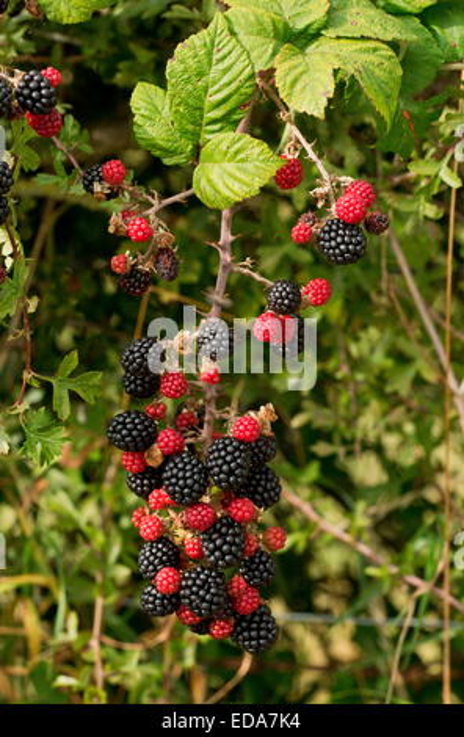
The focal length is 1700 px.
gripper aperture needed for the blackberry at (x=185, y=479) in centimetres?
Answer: 1.8 cm wide.
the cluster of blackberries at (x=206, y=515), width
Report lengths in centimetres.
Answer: About 6.0 cm across.
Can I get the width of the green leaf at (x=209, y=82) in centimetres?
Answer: Probably around 3.6 cm.
